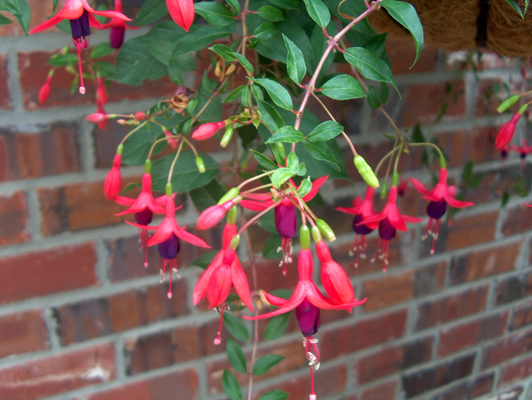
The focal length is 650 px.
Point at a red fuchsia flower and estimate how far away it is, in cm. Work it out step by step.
Location: (143, 211)
Edges: (144, 173), (145, 266)
Apparent size = sqrt((145 - 144)^2 + (266 - 173)^2) = 93 px
True size ≈ 7.8 cm
Depth = focal length * true size / apparent size = 650 * 7.8 / 93 = 54.5 cm
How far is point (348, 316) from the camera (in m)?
0.965
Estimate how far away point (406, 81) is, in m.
0.858
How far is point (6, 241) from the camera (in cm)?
73.5
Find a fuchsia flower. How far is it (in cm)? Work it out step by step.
Location: (438, 202)
Edges: (431, 253), (443, 167)
Apparent size = sqrt((443 - 431)^2 + (253 - 167)^2) = 87 px
True size ≈ 8.1 cm
Depth = focal length * true size / apparent size = 650 * 8.1 / 87 = 60.5 cm
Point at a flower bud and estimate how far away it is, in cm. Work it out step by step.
Location: (207, 130)
Edges: (192, 137), (225, 122)
Apparent size = sqrt((225 - 192)^2 + (137 - 122)^2) = 36 px
True size ≈ 2.8 cm
Depth = focal length * true size / apparent size = 650 * 2.8 / 36 = 50.6 cm
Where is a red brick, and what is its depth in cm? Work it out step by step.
Location: (64, 82)
Edges: (20, 78), (171, 95)
Apparent size = sqrt((171 - 20)^2 + (95 - 78)^2) = 152 px
True size ≈ 16.6 cm
Depth = focal length * true size / apparent size = 650 * 16.6 / 152 = 71.0 cm
